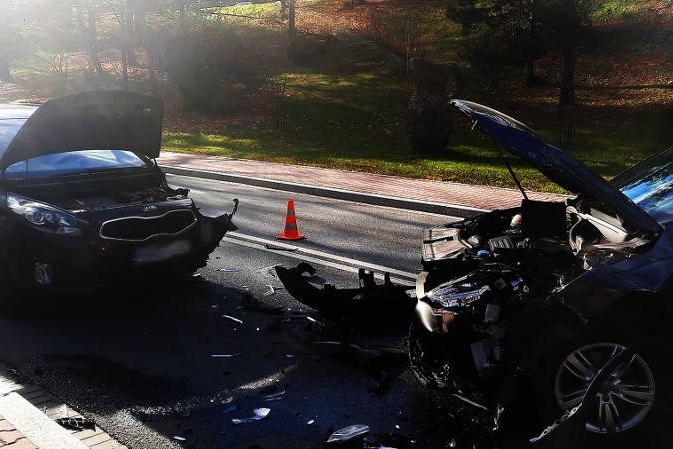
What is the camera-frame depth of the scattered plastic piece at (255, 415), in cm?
437.1
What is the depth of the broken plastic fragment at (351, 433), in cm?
404.3
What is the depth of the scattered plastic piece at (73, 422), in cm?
424.6
